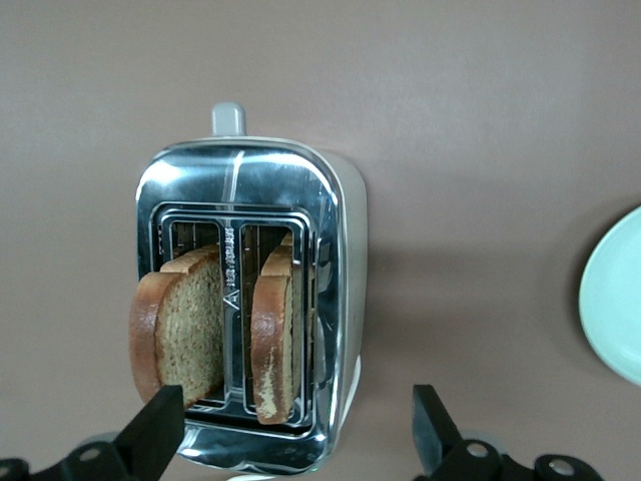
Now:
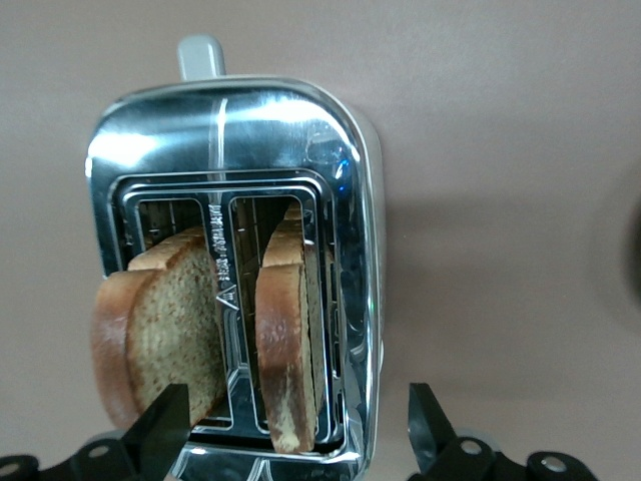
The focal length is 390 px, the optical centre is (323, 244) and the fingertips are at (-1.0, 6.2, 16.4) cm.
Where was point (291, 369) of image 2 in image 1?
[274, 349]
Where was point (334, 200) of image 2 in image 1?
[316, 232]
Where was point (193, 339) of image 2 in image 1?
[201, 331]
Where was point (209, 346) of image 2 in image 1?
[212, 340]
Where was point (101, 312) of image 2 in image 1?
[140, 299]
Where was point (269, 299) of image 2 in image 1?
[263, 297]
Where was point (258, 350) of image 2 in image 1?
[252, 334]
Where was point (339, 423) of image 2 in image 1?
[309, 410]
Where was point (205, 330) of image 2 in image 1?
[211, 326]
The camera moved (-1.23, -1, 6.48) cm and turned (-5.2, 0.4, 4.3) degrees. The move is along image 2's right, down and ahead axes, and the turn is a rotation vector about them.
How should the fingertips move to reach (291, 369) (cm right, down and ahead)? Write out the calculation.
In image 1: (274, 349)
Lens distortion: small
Without the rotation = (274, 349) rotated by (5.2, -0.4, -4.3) degrees = (279, 315)
Parallax in y = 315 - 369 = -54 px
Pixels from centre = 315 - 244 = 71 px
Depth = (focal length * move down - pixels from centre * move ahead) / parallax = (390 * (-1) - 71 * 6.48) / (-54) = (-390 - 460.08) / (-54) = -850.08 / (-54) = 15.7 cm
Right of the camera = (x - centre x) * depth / focal length = (291 - 323) * 15.7 / 390 = -1.3 cm
Down from the camera = (y - centre y) * depth / focal length = (369 - 244) * 15.7 / 390 = 5.0 cm
From the fingertips = (right, down, depth) - fingertips = (-1.3, 5.0, 15.7) - (-1.0, 6.2, 16.4) = (-0.3, -1.2, -0.7) cm
Between the fingers? maybe
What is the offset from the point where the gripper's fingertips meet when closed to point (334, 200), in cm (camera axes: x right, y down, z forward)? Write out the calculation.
In image 1: (316, 232)
Lens distortion: small
Without the rotation = (316, 232) rotated by (5.2, -0.4, -4.3) degrees = (311, 197)
Parallax in x = 311 - 334 = -23 px
Pixels from centre = 311 - 323 = -12 px
Depth = (focal length * move right - pixels from centre * move ahead) / parallax = (390 * (-1.23) - (-12) * 6.48) / (-23) = (-479.7 - (-77.76)) / (-23) = -401.94 / (-23) = 17.5 cm
Right of the camera = (x - centre x) * depth / focal length = (334 - 323) * 17.5 / 390 = 0.5 cm
Down from the camera = (y - centre y) * depth / focal length = (200 - 244) * 17.5 / 390 = -2.0 cm
From the fingertips = (right, down, depth) - fingertips = (0.5, -2.0, 17.5) - (-1.0, 6.2, 16.4) = (1.5, -8.2, 1.1) cm
Between the fingers? no
